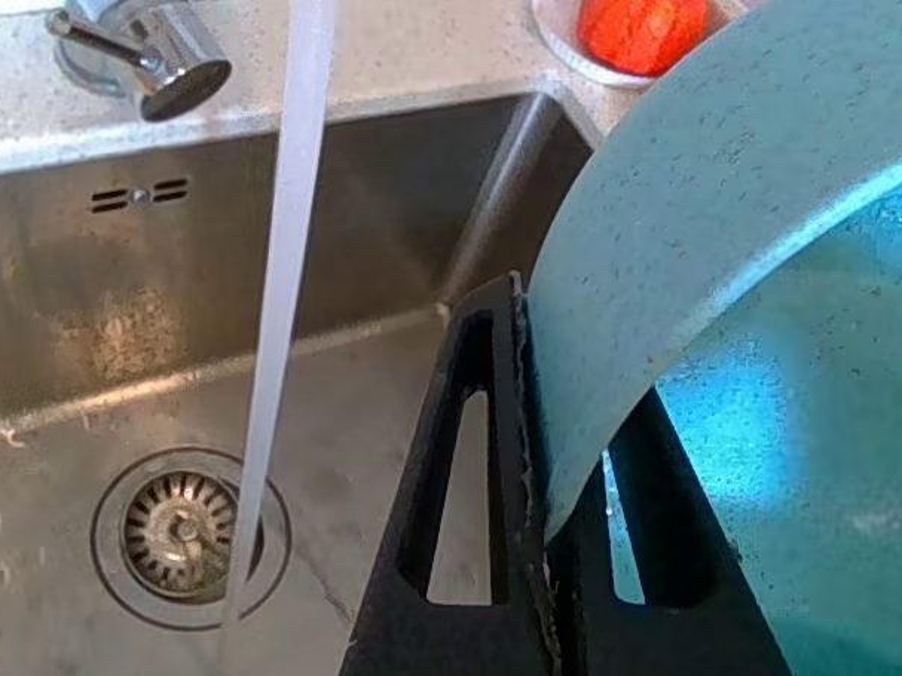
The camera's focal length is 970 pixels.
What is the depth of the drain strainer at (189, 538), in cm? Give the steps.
Real size ≈ 11.9 cm
Edges: (92, 538), (289, 538)
Size in pixels = 289 - 92 = 197 px
Depth = focal length * real size / size in pixels = 970 * 11.9 / 197 = 58.6 cm
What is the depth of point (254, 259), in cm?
60.0
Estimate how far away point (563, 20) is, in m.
0.640
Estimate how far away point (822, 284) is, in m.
0.159
